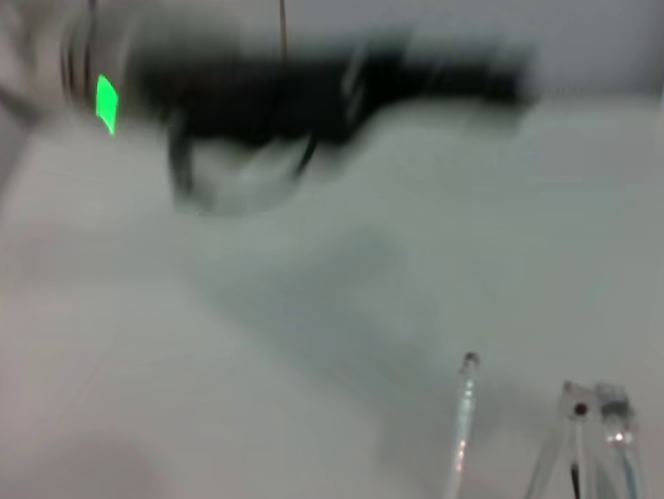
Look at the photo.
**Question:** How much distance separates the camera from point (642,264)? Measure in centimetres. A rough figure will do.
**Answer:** 51 cm.

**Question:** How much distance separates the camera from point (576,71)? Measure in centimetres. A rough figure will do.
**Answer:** 81 cm.

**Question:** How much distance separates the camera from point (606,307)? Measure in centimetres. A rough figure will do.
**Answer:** 48 cm.

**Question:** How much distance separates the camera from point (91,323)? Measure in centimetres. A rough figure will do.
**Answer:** 49 cm.

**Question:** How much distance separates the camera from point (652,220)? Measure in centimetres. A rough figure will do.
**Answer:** 56 cm.

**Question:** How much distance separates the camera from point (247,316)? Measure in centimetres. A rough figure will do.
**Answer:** 48 cm.

